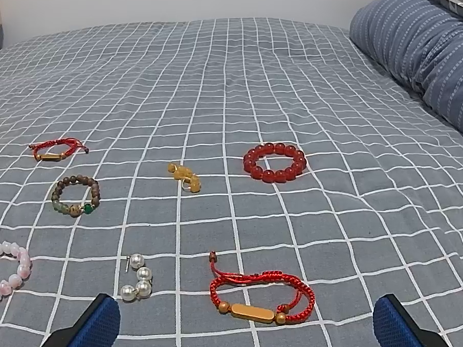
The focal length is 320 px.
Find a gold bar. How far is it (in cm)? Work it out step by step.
Location: (240, 310)
Endpoints: (230, 309), (274, 318)
Size in pixels = √((274 − 230)² + (318 − 309)²) = 45 px
True size ≈ 3.0 cm
Depth = focal length × true size ÷ size in pixels = 320 × 3.0 ÷ 45 = 21.3 cm
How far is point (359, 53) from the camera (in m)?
0.908
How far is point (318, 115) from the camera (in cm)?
50.6
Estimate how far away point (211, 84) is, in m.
0.626
